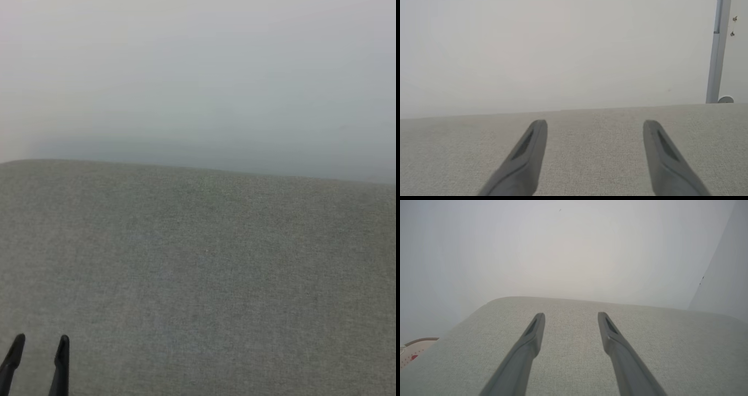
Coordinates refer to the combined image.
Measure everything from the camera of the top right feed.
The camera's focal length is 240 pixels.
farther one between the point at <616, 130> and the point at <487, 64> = point at <487, 64>
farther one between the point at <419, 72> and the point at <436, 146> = point at <419, 72>
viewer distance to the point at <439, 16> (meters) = 0.64
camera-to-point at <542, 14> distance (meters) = 0.60
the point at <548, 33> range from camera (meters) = 0.62
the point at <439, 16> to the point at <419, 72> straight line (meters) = 0.18
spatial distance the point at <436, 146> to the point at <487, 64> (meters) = 0.30
